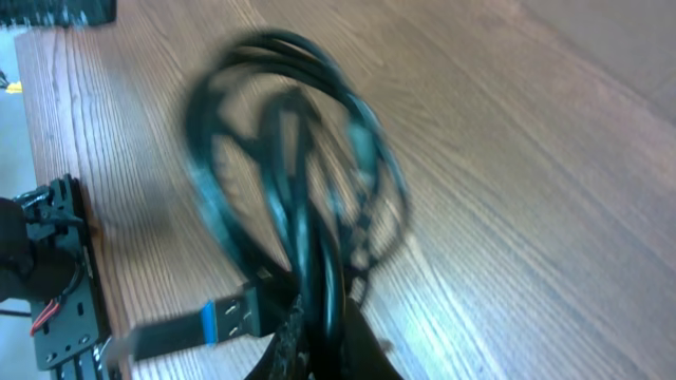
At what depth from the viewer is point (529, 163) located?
439 millimetres

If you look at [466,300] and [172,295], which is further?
[172,295]

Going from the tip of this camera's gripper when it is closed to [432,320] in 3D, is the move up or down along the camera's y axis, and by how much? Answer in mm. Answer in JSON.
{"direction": "down", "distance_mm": 109}

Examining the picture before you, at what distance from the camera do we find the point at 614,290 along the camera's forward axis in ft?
1.20

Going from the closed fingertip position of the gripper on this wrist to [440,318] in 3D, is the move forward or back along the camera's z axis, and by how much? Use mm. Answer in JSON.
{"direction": "forward", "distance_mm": 278}

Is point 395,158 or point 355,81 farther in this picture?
point 355,81

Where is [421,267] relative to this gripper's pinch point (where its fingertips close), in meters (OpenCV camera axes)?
(0.101, 0.057, 0.303)

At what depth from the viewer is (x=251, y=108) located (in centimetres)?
52.7

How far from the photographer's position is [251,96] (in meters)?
0.54

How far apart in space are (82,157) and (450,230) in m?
0.55

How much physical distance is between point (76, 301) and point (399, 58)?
542 mm

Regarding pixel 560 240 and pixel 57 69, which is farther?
pixel 57 69

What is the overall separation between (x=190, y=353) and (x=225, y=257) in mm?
113

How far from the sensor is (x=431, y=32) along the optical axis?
0.55 metres

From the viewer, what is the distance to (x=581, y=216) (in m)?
0.40

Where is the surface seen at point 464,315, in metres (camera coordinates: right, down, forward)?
(0.140, 0.138, 0.371)

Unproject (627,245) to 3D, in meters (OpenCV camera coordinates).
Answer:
(0.331, 0.065, 0.384)

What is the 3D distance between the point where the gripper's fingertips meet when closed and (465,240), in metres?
0.35

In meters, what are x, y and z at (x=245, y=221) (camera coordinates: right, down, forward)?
(-0.117, 0.043, 0.447)

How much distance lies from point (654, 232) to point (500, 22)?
36.9 cm

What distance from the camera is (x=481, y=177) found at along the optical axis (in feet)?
1.44

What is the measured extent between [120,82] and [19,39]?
284 mm

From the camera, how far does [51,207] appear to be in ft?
1.48

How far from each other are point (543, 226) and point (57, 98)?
770 mm

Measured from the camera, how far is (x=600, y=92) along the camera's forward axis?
1.551ft

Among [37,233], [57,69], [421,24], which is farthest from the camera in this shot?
[57,69]

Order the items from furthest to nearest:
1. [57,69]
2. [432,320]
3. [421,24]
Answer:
[57,69]
[421,24]
[432,320]
